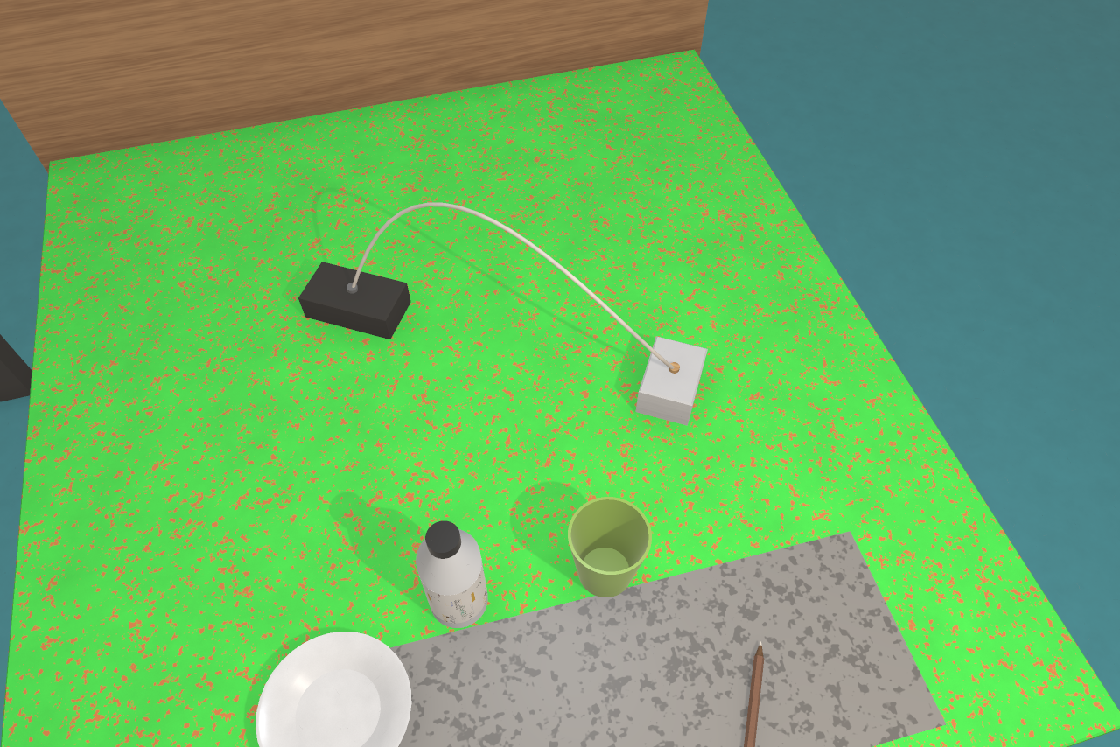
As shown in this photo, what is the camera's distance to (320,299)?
40.45 inches

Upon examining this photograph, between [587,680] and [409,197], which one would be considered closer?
[587,680]

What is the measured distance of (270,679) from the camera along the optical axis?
787 mm

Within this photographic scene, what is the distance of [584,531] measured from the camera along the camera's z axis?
0.841 metres

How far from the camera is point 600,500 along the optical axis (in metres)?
0.818

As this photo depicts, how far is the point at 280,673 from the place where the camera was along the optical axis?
0.792 m

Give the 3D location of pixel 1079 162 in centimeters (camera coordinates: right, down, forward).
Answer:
(142.6, -58.0, 231.1)

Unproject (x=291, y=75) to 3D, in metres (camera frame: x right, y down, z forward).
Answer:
(-0.392, -0.435, 1.229)

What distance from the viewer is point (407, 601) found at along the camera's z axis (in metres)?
0.852

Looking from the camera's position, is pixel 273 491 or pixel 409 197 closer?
pixel 273 491

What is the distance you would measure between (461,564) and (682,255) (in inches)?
22.16

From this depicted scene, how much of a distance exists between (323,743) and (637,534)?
1.146 ft

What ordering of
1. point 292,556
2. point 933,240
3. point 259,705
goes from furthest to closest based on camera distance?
1. point 933,240
2. point 292,556
3. point 259,705

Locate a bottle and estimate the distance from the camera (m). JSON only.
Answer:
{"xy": [452, 575], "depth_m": 0.744}

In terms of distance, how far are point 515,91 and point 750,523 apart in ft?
2.593

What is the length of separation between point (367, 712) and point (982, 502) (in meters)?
0.678

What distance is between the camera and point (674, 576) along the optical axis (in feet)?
2.849

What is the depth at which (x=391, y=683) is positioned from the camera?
79.3 centimetres
